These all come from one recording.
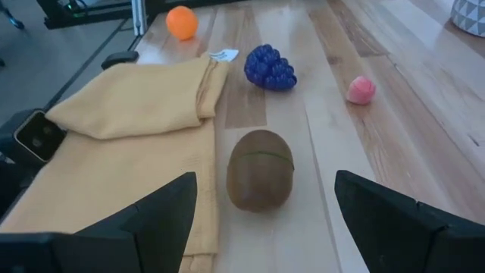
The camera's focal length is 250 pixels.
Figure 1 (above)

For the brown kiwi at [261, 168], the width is 5cm.
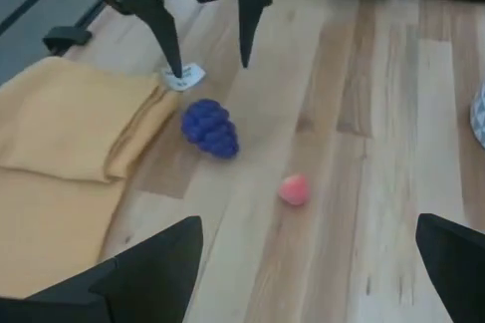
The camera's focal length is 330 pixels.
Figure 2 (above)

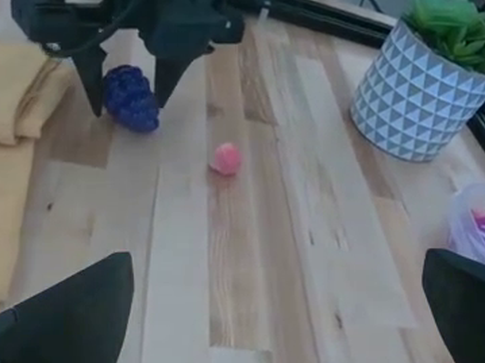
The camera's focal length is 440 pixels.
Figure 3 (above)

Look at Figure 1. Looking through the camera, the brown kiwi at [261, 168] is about 17cm away.
